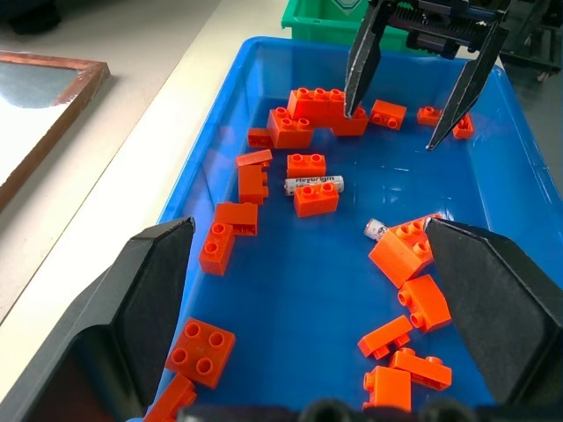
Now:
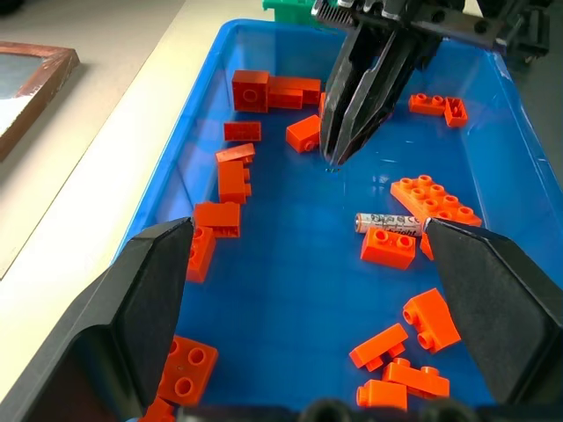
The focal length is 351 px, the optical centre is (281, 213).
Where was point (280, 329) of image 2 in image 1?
[293, 319]
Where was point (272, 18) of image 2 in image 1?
[289, 36]
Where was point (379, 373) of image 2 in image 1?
[386, 361]
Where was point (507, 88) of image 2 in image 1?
[509, 100]
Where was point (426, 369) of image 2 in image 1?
[430, 359]
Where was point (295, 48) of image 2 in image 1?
[310, 64]
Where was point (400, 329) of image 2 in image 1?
[405, 320]
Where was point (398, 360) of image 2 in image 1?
[404, 350]
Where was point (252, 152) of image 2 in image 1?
[270, 157]
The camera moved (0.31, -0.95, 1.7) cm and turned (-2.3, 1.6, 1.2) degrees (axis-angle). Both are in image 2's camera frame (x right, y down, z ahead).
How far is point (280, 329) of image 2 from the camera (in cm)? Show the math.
In image 1: (293, 319)
Lens distortion: small
Corrected for the turn = (293, 319) rotated by (2.3, -1.6, -1.2) degrees = (285, 304)
Parallax in y = 304 - 329 = -25 px
Pixels from centre = 304 - 213 = 91 px
Depth = (focal length · move down - pixels from centre · move ahead) / parallax = (351 · (-0.95) - 91 · 1.7) / (-25) = (-333.45 - 154.7) / (-25) = -488.15 / (-25) = 19.5 cm
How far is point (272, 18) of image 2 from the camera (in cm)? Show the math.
In image 1: (289, 36)
Lens distortion: small
Corrected for the turn = (289, 36) rotated by (2.3, -1.6, -1.2) degrees = (275, 18)
Parallax in x = 275 - 272 = 3 px, too small to triangulate
Depth by eye ≈ 41.2 cm
